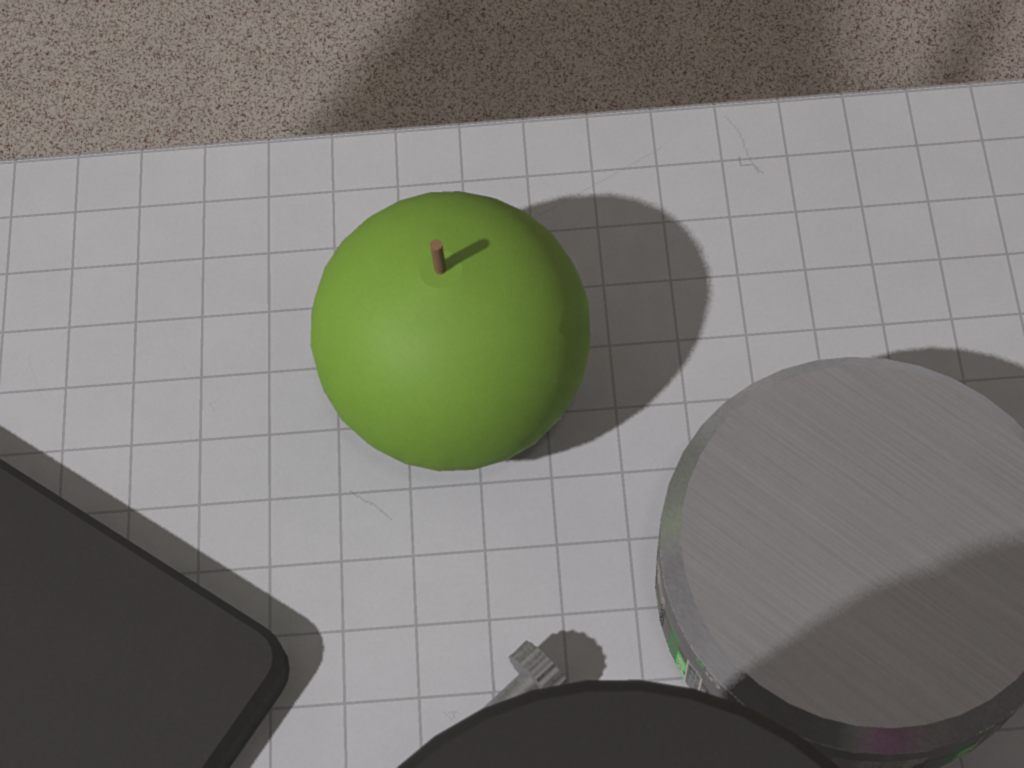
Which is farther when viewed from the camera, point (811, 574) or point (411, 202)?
point (411, 202)

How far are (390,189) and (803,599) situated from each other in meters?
0.153

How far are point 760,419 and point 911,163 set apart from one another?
102 millimetres

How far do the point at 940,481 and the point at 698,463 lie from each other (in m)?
0.049

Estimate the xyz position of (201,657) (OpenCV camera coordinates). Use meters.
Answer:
(-0.066, 0.058, 0.352)

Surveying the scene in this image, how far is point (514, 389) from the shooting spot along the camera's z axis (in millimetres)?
340

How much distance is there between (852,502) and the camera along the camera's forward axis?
336mm

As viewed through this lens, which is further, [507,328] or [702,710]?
[507,328]

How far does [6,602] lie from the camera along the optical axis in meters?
0.359

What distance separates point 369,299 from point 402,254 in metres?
0.012

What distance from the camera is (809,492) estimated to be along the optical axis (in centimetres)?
33.7

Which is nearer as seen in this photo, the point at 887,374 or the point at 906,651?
the point at 906,651

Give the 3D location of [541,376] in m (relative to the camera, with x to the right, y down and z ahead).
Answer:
(0.006, -0.002, 0.343)

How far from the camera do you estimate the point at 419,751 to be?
209mm

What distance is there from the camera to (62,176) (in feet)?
1.374

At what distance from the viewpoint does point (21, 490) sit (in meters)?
0.370

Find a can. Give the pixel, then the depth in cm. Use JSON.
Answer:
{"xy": [852, 560], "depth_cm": 33.1}

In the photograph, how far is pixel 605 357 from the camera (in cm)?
39.1
